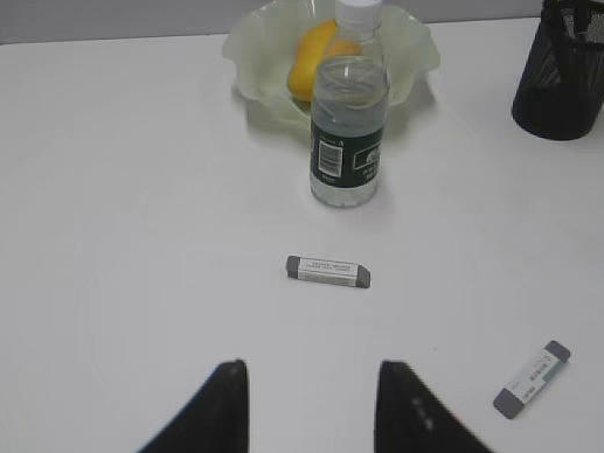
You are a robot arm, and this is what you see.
Distance from the end of the fingers to the bottle, please. approximately 33.0cm
